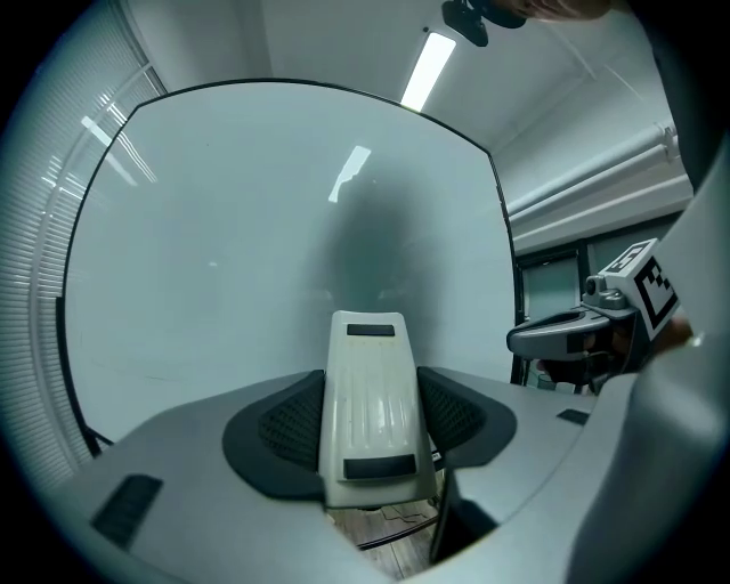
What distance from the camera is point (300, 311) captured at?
0.253 metres

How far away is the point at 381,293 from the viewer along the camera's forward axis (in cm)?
29.3

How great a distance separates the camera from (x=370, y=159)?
0.302 m

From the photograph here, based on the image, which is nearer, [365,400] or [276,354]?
[365,400]

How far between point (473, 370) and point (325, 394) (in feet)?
1.334

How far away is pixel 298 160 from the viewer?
0.260 meters

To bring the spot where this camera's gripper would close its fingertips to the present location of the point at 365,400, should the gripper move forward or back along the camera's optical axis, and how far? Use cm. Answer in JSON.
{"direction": "back", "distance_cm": 2.8}

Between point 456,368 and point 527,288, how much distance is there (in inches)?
96.59

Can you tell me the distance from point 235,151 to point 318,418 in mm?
426

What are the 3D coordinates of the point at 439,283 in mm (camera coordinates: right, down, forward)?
(147, -16, 331)

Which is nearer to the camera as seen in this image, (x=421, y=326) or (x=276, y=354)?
(x=276, y=354)

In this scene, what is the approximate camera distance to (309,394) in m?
0.075

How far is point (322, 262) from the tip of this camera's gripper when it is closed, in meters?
0.201

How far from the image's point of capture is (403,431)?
74 millimetres

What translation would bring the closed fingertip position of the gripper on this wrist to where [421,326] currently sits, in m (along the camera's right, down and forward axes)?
(0.096, 0.014, 0.203)

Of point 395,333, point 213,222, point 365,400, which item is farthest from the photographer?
point 213,222

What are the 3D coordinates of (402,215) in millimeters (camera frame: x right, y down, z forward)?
(69, -148, 315)

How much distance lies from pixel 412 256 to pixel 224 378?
386mm

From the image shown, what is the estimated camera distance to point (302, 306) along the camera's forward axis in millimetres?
254

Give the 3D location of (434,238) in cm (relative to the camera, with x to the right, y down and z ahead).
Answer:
(13.9, -10.8, 33.4)

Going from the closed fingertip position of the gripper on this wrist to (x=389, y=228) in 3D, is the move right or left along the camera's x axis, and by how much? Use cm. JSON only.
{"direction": "right", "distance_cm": 3.4}

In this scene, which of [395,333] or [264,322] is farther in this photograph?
[264,322]

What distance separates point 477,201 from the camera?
39.1cm

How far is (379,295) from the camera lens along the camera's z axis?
291 mm

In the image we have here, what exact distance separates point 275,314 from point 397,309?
0.201 m

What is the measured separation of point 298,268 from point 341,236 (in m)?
0.088

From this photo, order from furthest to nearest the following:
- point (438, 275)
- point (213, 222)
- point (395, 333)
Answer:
point (438, 275) > point (213, 222) > point (395, 333)
